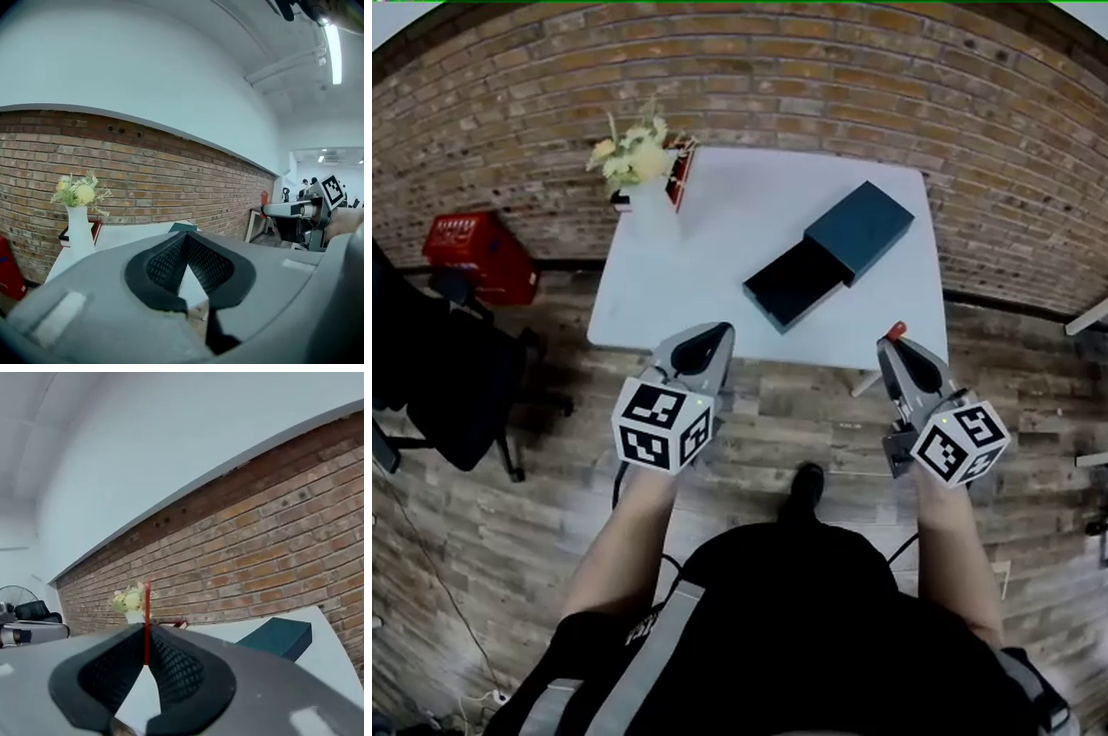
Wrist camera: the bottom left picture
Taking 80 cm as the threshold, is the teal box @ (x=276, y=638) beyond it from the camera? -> No.
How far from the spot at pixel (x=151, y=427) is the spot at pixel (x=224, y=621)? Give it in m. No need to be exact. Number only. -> 1.13
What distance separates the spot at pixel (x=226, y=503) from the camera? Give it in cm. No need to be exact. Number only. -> 71
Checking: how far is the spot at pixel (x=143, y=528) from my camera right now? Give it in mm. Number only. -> 955
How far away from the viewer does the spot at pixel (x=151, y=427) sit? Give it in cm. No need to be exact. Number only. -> 69
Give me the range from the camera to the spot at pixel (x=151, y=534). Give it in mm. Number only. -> 927
